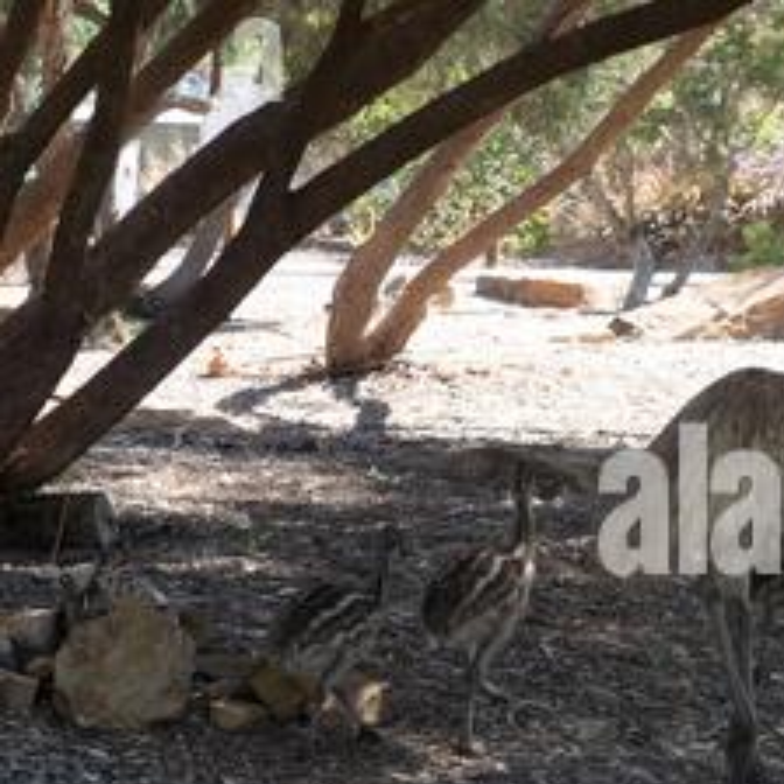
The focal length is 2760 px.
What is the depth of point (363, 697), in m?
10.375
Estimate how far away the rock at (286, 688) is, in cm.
1015.6
